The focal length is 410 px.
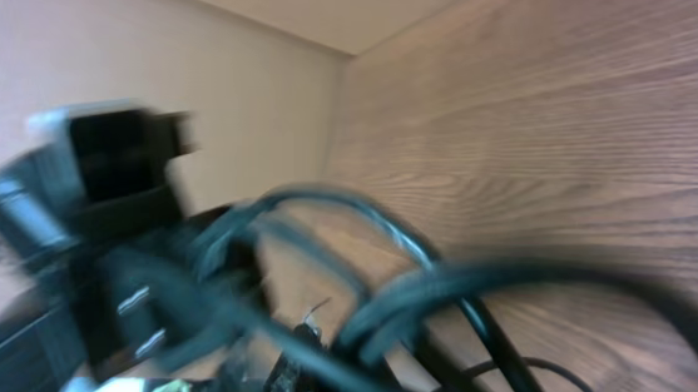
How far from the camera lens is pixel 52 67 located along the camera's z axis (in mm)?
731

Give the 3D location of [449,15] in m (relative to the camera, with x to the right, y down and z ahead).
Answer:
(0.146, -0.262, 0.592)

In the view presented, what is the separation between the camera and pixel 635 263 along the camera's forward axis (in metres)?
0.304

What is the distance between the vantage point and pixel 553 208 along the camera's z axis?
0.379 meters

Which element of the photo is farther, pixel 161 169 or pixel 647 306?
pixel 647 306

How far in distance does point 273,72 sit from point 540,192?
673mm

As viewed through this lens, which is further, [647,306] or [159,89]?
[159,89]

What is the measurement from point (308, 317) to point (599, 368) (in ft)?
2.092

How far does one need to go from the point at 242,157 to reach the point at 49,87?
0.367 meters

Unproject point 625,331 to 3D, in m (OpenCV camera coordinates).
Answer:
(0.207, 0.101, 0.302)

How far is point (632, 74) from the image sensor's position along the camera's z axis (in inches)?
13.13

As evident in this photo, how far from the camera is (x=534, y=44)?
1.426ft

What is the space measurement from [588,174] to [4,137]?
2.928 ft

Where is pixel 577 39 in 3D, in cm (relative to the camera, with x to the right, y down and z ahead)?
(21.7, -14.9, 38.7)

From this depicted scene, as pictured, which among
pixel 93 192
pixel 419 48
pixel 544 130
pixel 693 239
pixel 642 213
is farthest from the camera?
pixel 419 48

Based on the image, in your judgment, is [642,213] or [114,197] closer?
[114,197]

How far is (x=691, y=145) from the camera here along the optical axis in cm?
28.6

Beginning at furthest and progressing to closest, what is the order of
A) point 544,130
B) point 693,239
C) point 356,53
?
point 356,53 > point 544,130 > point 693,239

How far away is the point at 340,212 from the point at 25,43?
64.4cm

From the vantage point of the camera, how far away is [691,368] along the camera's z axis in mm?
263

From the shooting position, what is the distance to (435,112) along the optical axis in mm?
582

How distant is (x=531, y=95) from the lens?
0.425 m

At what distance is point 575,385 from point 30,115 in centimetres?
90.3
